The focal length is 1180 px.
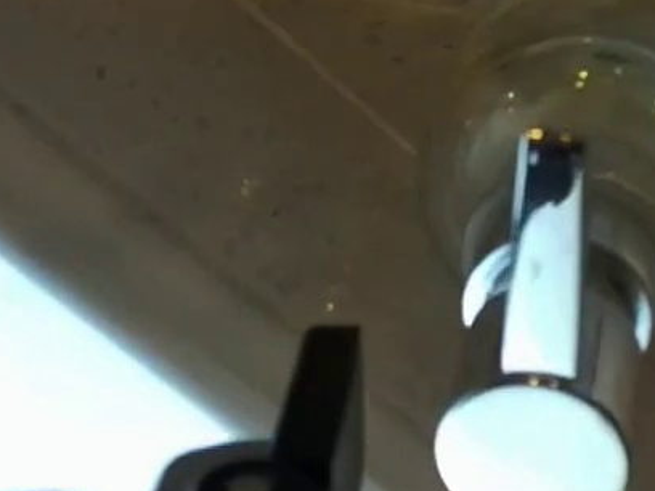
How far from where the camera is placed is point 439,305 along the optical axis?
31.8 centimetres

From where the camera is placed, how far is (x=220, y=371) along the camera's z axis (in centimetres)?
22.2

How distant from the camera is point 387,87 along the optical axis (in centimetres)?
35.5

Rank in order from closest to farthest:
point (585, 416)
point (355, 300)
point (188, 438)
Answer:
point (585, 416), point (188, 438), point (355, 300)

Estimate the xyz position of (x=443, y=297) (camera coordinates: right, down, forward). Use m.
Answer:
(0.032, 0.014, 0.323)

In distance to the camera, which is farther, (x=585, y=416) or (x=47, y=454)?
(x=47, y=454)

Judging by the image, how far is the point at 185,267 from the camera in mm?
261

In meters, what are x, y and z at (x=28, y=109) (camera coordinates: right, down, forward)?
(-0.064, -0.030, 0.266)

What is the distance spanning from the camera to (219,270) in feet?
0.892

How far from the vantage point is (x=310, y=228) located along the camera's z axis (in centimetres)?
30.4

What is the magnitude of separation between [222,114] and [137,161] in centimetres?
4.0

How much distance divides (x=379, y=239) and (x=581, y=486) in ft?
0.544

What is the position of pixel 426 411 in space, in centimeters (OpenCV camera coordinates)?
(2.4, 4.0, 28.4)

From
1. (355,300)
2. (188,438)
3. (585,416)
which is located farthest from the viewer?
(355,300)

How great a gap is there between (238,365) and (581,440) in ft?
0.301

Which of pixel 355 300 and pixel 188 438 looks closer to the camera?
pixel 188 438

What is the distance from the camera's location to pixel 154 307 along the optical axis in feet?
0.740

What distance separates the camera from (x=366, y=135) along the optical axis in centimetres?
35.4

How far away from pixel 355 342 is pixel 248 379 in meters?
0.083

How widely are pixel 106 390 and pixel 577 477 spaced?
3.53 inches

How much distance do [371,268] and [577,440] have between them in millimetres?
156

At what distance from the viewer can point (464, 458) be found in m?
0.162
